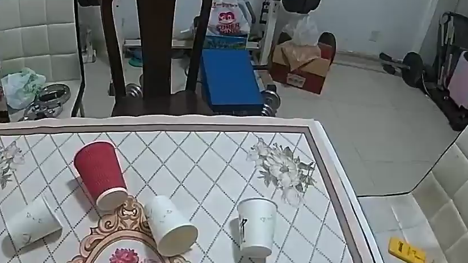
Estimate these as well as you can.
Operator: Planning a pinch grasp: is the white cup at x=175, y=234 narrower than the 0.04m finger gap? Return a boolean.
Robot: false
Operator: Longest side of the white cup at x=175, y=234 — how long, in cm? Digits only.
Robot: 10.1
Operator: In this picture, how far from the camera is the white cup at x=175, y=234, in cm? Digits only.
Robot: 54.6
